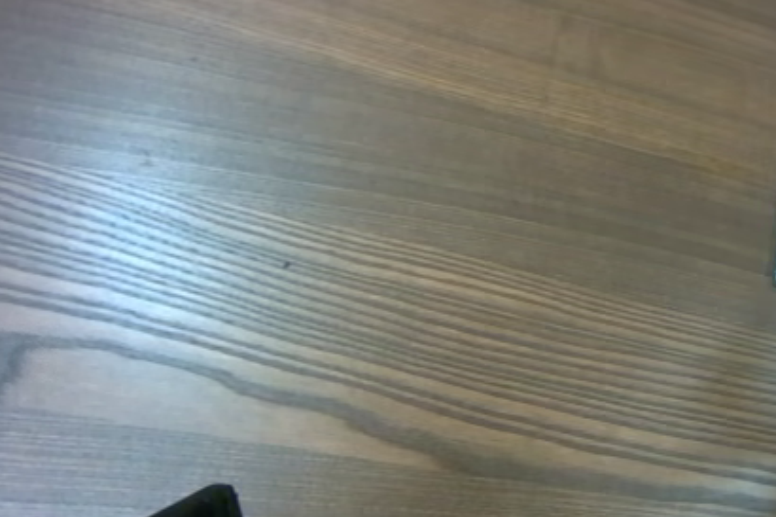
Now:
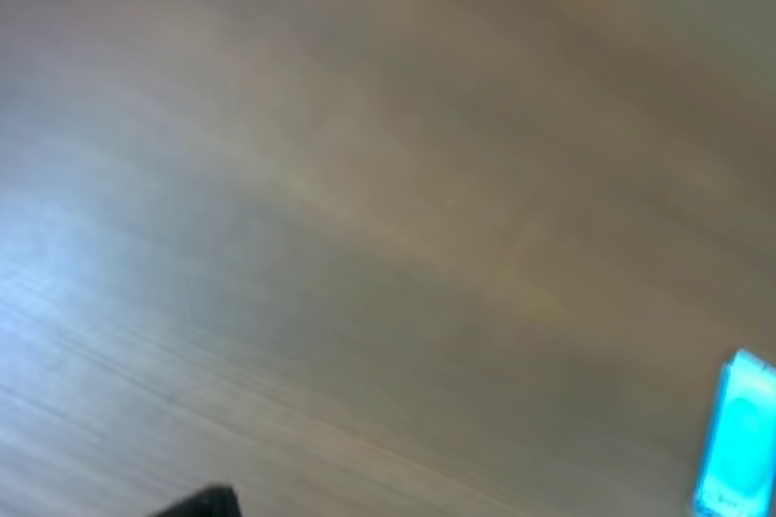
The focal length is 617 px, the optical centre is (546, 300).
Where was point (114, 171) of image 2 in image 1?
[184, 74]
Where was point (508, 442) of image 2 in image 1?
[587, 251]
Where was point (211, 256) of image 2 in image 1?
[286, 133]
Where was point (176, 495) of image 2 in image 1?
[315, 337]
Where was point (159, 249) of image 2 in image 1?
[241, 135]
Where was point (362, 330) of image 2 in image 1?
[433, 174]
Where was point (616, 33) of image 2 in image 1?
out of view
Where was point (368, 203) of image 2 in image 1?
[410, 55]
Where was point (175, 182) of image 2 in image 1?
[236, 73]
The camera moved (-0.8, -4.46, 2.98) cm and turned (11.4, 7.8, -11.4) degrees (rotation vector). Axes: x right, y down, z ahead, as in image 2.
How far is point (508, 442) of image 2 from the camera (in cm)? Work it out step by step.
Match in image 1: (587, 251)
Lens distortion: small
With the camera's turn undone = (587, 251) rotated by (-11.4, -7.8, 11.4) degrees = (500, 374)
Parallax in y = 374 - 442 = -68 px
Pixels from centre = 374 - 300 = 74 px
Depth = (focal length × move down - pixels from centre × move ahead) / parallax = (617 × (-4.46) - 74 × 2.98) / (-68) = (-2751.82 - 220.52) / (-68) = -2972.34 / (-68) = 43.7 cm
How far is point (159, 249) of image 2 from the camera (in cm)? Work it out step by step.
Match in image 1: (241, 135)
Lens distortion: small
With the camera's turn undone = (241, 135) rotated by (-11.4, -7.8, 11.4) degrees = (174, 187)
Parallax in y = 187 - 249 = -62 px
Pixels from centre = 187 - 300 = -113 px
Depth = (focal length × move down - pixels from centre × move ahead) / parallax = (617 × (-4.46) - (-113) × 2.98) / (-62) = (-2751.82 - (-336.74)) / (-62) = -2415.08 / (-62) = 39.0 cm
